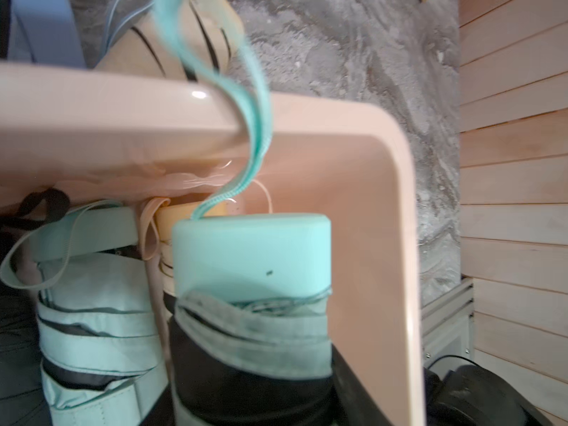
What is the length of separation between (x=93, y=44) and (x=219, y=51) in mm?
85

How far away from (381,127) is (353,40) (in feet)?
0.863

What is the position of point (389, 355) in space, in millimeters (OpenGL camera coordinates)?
(55, -71, -130)

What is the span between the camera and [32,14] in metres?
0.114

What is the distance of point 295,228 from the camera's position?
6.7 centimetres

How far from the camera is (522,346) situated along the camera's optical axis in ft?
1.608

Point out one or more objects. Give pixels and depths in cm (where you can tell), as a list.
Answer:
- pale pink storage box (75, 110): 4.9 cm
- mint-green umbrella (253, 254)

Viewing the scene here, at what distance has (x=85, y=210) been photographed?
127 millimetres

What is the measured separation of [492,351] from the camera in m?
0.524

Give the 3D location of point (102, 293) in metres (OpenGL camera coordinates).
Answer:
(-0.110, -0.046, -0.133)

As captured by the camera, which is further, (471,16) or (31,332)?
(471,16)

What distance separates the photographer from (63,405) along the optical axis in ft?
0.402

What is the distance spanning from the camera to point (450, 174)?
18.29 inches

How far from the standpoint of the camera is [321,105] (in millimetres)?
83

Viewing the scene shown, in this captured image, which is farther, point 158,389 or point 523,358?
point 523,358

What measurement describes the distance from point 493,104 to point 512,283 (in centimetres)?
31.2

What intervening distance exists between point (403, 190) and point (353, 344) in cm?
9.3

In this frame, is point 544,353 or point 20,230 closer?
point 20,230
